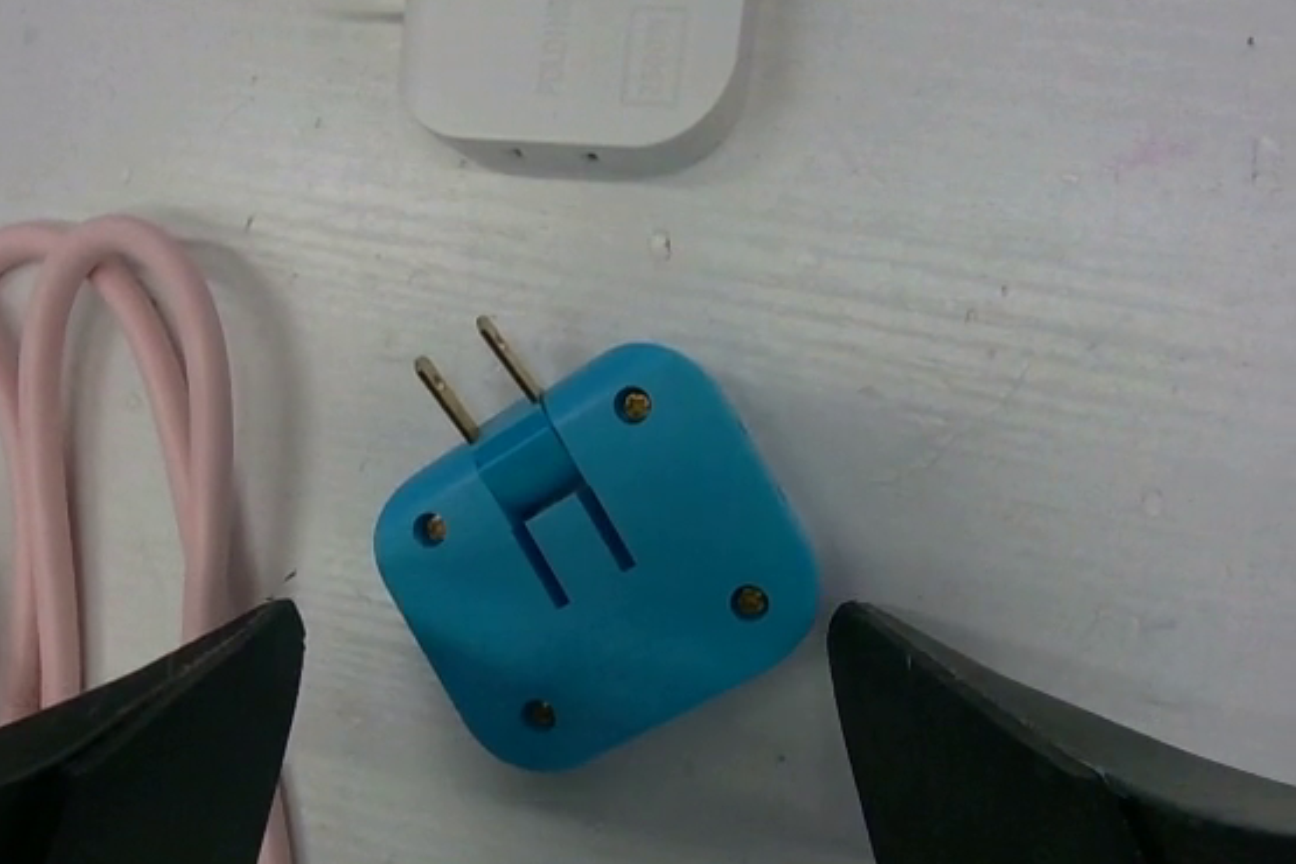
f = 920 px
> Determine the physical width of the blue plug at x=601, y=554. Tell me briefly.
My estimate is 64mm.
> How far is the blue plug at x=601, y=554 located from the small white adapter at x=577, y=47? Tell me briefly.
approx 78mm
